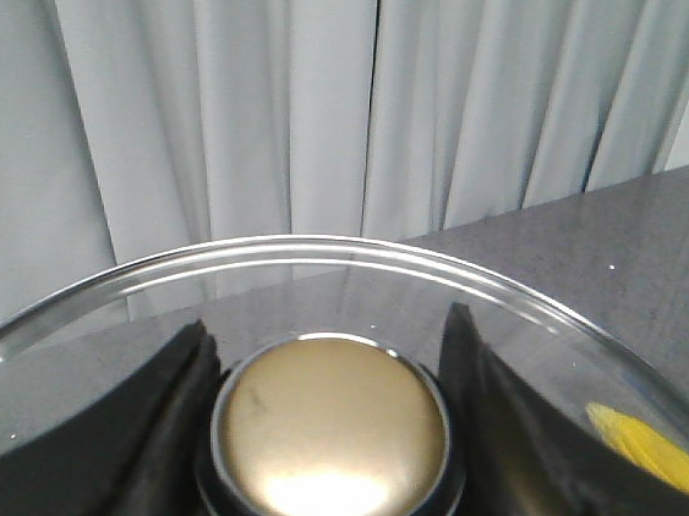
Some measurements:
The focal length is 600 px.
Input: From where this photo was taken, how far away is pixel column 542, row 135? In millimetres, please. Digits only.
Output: 796
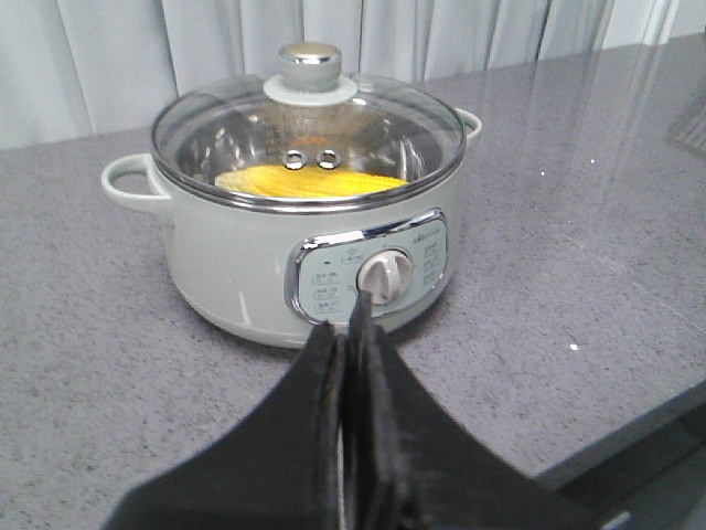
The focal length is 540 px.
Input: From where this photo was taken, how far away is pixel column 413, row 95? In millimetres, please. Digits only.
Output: 472
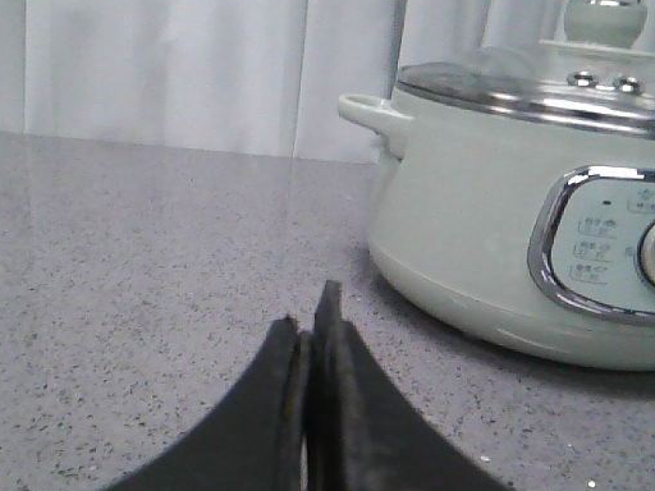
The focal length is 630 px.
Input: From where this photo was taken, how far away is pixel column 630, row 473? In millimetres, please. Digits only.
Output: 273
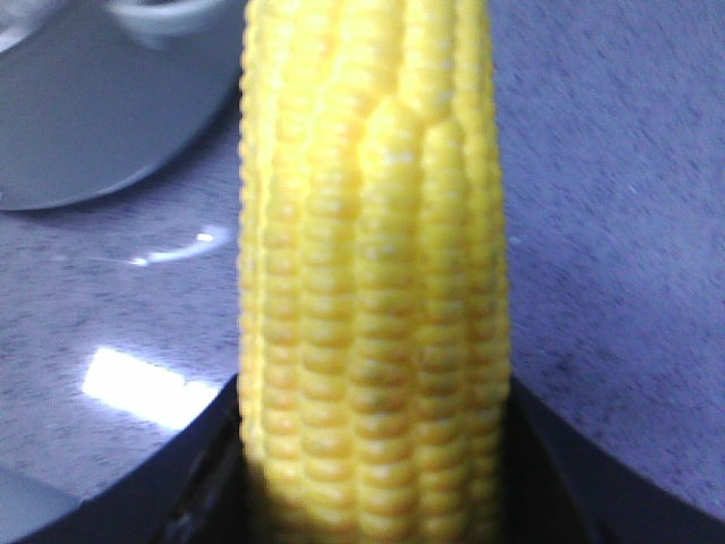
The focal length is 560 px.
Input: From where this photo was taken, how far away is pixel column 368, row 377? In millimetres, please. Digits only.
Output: 79
